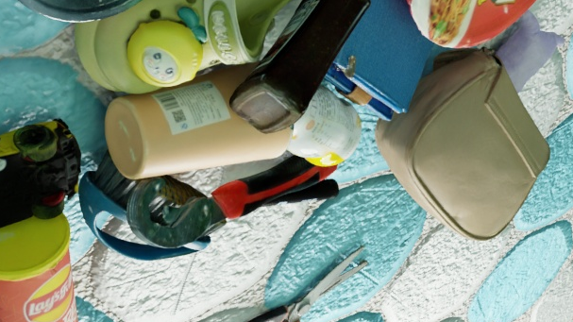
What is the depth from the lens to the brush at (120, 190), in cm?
68.3
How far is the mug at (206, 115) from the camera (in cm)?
63.6
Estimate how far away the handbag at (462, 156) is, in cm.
86.7
